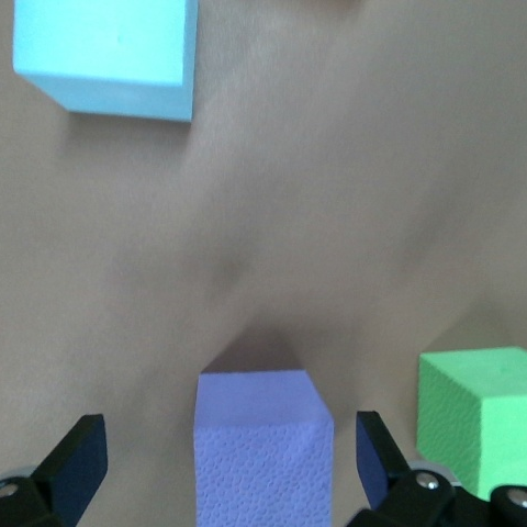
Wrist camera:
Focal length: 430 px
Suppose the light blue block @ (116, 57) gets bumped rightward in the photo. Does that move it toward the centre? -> yes
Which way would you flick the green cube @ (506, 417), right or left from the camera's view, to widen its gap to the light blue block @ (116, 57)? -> right
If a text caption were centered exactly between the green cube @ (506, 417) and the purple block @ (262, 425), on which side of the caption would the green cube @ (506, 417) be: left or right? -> right
